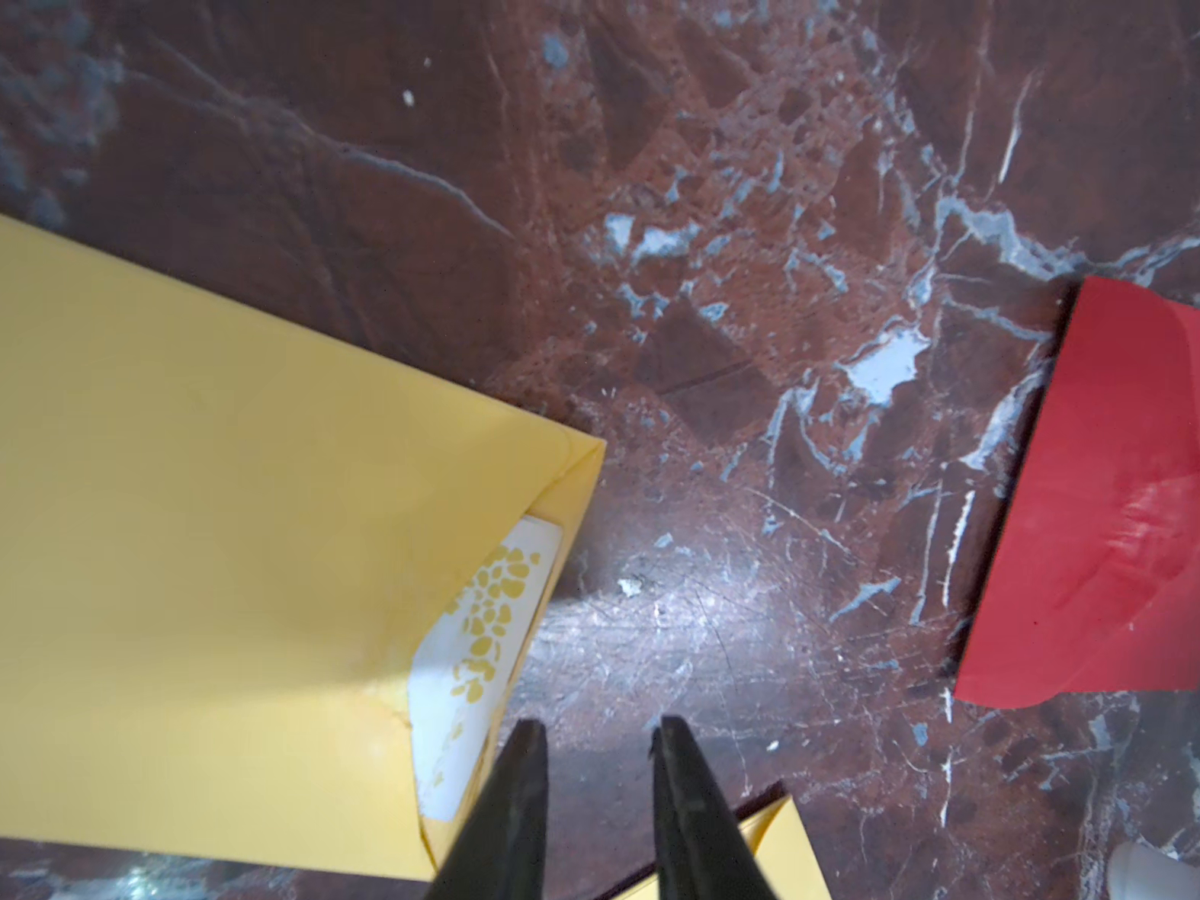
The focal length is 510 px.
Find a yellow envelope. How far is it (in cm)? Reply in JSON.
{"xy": [204, 506], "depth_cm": 8.6}
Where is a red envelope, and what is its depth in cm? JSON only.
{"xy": [1185, 398], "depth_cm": 11.6}
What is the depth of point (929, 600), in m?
0.143
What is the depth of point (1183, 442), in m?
0.118
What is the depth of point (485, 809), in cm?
7.2
